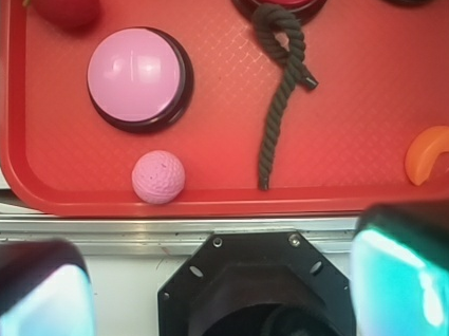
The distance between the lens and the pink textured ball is 26 cm.
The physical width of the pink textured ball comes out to 4 cm.
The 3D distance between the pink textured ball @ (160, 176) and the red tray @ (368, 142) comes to 18 cm.
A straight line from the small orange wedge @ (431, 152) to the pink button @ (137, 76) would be 24 cm long.
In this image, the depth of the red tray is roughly 29 cm.
